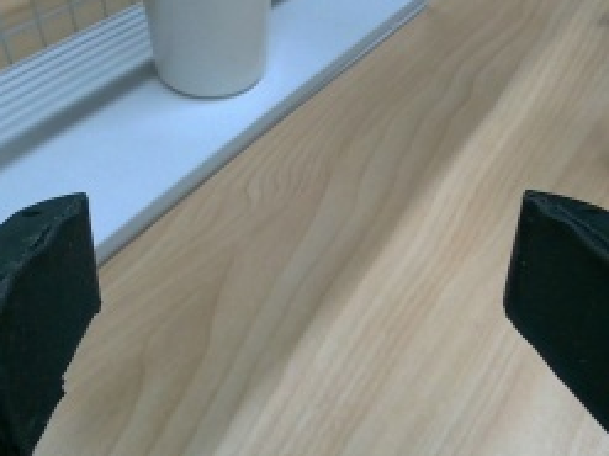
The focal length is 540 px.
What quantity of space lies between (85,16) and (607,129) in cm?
36.7

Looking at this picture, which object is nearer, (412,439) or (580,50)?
(412,439)

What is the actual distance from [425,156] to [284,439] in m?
0.182

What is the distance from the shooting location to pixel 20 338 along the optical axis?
0.073m

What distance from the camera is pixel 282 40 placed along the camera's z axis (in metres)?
0.352

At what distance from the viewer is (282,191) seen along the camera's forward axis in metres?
0.275

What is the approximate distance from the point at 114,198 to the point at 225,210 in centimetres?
5.3

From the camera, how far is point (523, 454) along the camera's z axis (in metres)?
0.191

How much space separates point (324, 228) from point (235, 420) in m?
0.104

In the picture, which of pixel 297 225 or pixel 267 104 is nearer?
pixel 297 225

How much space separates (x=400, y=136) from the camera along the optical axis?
31.7 cm

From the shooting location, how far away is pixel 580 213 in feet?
0.283

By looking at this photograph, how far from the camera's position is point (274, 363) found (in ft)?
0.680

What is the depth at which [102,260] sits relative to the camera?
230 millimetres

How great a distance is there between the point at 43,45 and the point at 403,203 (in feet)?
0.892

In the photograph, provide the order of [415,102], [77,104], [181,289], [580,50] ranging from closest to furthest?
[181,289] → [77,104] → [415,102] → [580,50]

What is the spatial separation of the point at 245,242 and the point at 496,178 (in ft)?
0.474

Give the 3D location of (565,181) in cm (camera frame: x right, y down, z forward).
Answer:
(14.2, -2.5, 30.2)

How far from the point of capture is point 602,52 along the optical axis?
408 millimetres

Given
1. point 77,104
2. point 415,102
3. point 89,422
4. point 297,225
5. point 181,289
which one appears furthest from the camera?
point 415,102

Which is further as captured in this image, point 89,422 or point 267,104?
point 267,104

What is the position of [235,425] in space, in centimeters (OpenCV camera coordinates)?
(-2.5, 7.1, 18.9)

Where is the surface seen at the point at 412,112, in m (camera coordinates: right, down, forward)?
(0.066, -0.071, 0.336)
